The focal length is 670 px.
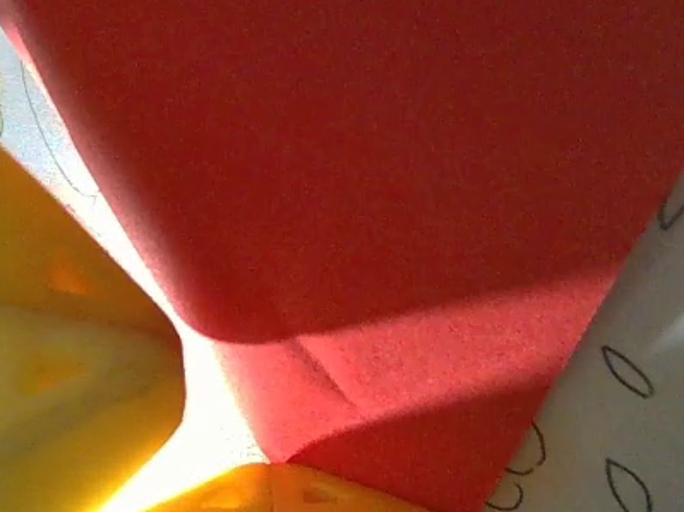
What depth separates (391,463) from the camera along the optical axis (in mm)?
77

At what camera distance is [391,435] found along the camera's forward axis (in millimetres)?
76

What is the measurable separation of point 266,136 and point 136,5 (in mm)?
20

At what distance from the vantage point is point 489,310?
63 millimetres

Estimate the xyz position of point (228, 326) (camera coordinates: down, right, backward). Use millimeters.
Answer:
(9, -14, -82)

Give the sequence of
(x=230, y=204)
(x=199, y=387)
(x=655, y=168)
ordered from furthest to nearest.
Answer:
1. (x=199, y=387)
2. (x=230, y=204)
3. (x=655, y=168)

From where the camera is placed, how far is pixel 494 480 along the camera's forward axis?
0.07m

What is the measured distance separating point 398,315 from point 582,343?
0.055ft

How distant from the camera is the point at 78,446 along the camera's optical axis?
5.9 centimetres

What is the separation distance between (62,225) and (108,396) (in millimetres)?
20

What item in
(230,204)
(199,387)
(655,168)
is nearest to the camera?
(655,168)

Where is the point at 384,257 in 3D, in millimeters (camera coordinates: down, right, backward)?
(0, 4, -66)

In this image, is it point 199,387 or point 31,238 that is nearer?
point 31,238

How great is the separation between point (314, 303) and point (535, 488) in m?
0.03

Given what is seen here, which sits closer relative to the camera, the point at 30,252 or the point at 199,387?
the point at 30,252

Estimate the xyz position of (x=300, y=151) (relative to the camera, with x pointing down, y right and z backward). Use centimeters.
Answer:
(-1.0, -0.4, -6.6)

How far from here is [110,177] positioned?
3.15 inches

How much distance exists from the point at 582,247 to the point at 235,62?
3.6cm

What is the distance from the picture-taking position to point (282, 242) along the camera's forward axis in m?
0.07

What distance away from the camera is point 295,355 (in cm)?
7.8

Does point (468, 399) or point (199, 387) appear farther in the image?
point (199, 387)

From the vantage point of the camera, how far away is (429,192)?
61 millimetres
